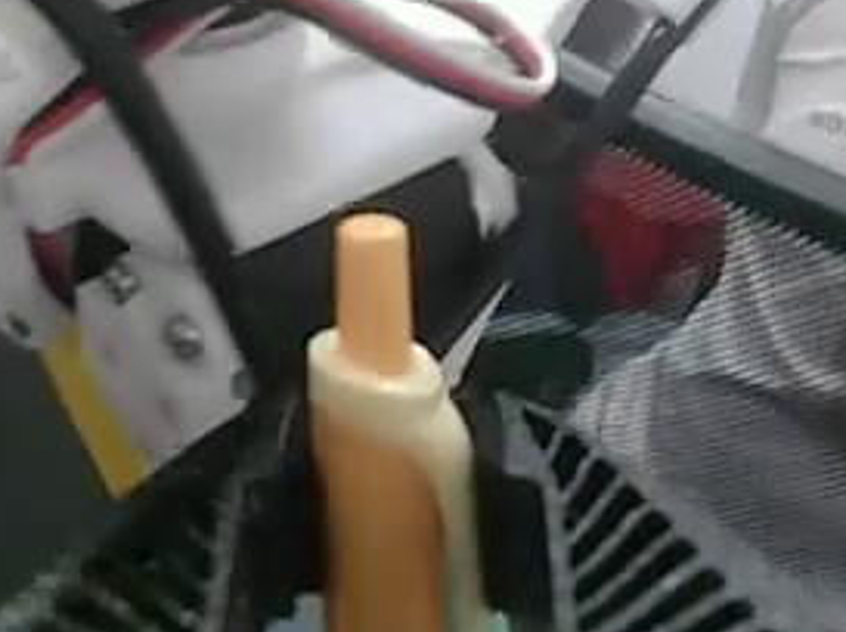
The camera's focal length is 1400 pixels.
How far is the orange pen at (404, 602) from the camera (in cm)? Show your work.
Actual size ≈ 1.4 cm
Endpoints: (325, 607), (480, 599)
Apparent size = √((480 − 325)² + (607 − 599)²) = 155 px
Depth = focal length × actual size / apparent size = 1400 × 1.4 / 155 = 12.6 cm
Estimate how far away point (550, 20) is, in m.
0.19
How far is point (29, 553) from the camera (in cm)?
44.8
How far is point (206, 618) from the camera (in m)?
0.10
